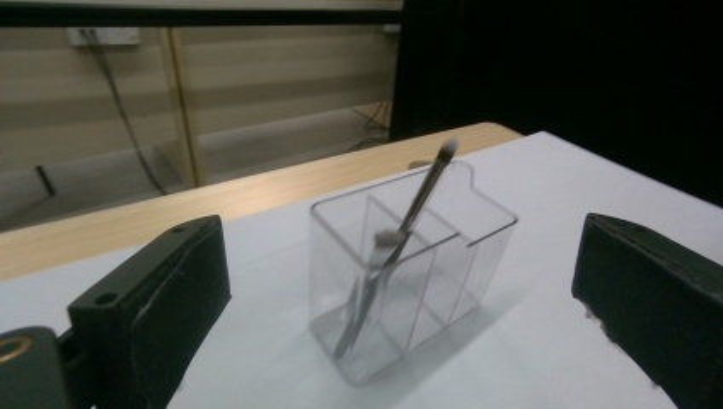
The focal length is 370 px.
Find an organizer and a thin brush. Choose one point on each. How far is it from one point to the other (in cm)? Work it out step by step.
Organizer: at (410, 273), depth ≈ 18.7 cm
Thin brush: at (401, 244), depth ≈ 19.7 cm
Gap across the image ≈ 1.4 cm
Depth gap = 19.7 - 18.7 = 1.0 cm
Distance = √(gap across the image² + depth gap²) = √(1.4² + 1.0²) = 1.7 cm
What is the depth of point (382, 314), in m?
0.195
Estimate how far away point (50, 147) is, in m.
1.101
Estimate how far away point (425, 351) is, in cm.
25.2
